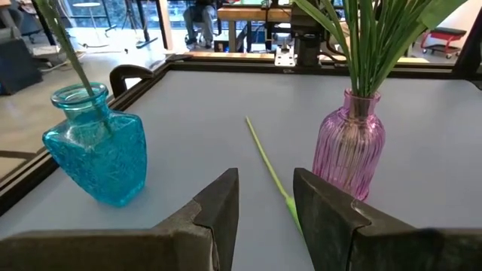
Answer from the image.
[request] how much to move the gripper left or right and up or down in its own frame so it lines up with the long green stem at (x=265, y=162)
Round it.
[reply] Right 2 centimetres / down 9 centimetres
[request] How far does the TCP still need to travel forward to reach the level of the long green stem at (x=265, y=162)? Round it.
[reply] Approx. 21 centimetres
